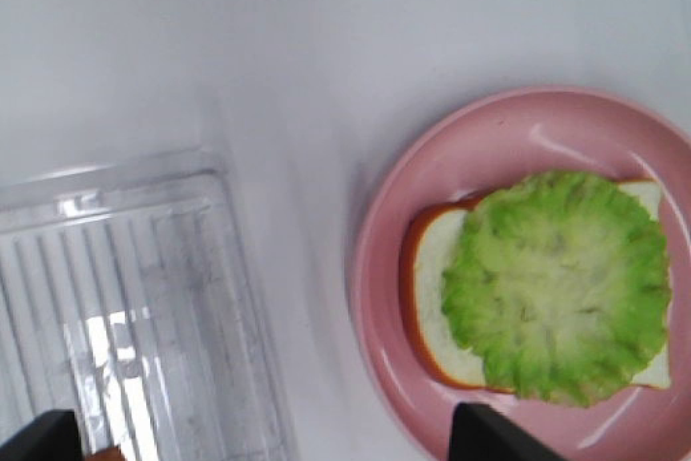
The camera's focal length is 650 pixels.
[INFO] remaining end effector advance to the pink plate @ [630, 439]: 19.1 cm
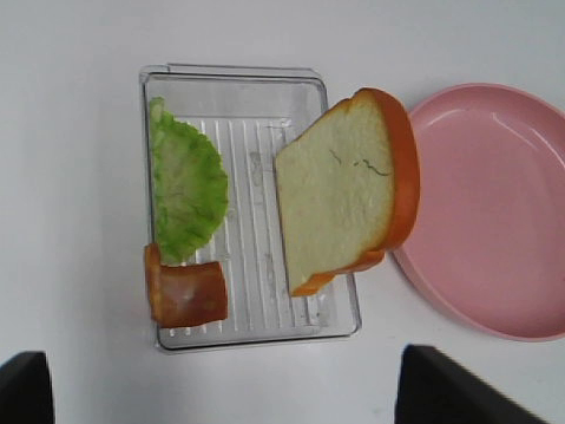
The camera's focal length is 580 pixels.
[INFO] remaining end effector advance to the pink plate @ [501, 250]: 32.8 cm
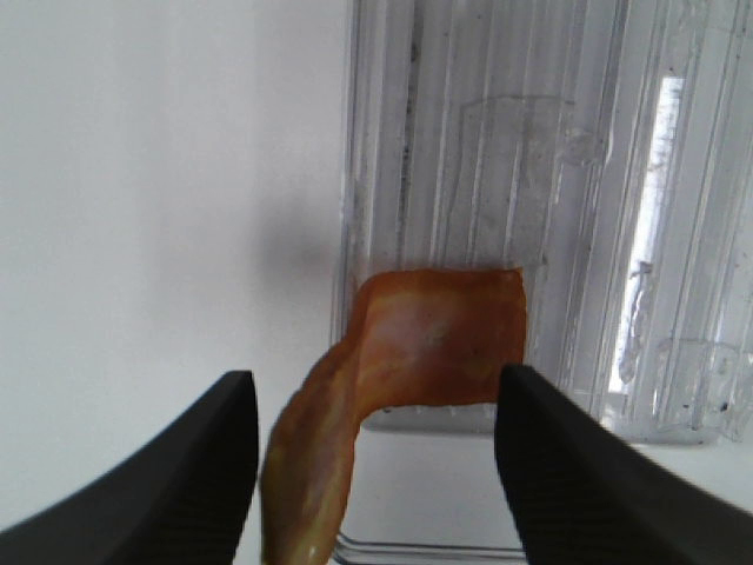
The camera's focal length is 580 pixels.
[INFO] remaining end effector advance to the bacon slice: 5.3 cm
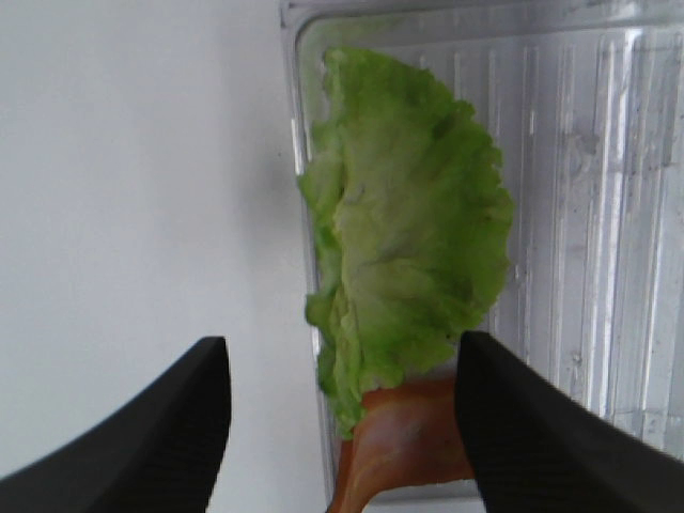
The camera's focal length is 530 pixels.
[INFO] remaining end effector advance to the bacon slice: 5.8 cm
